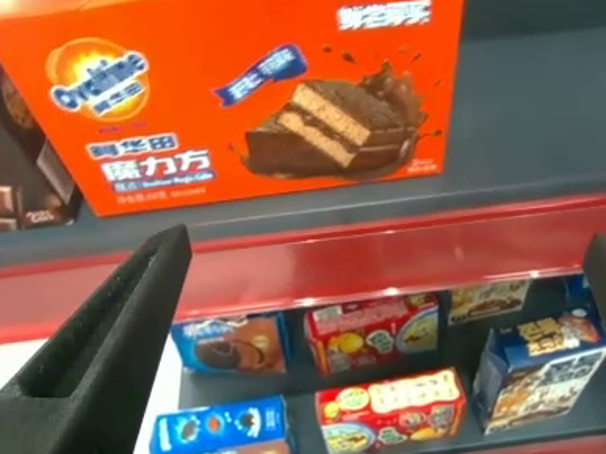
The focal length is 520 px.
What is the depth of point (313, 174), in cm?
24.1
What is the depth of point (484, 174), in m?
0.253
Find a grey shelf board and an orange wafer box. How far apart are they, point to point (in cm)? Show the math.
Grey shelf board: at (605, 108), depth ~ 28.7 cm
Orange wafer box: at (215, 96), depth ~ 20.3 cm
Offset in the image plane ~ 19.6 cm
Depth offset = 28.7 - 20.3 = 8.4 cm
Straight-line distance = sqrt(offset in the image plane**2 + depth offset**2) = sqrt(19.6**2 + 8.4**2) = 21.3 cm
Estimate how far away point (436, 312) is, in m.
0.576
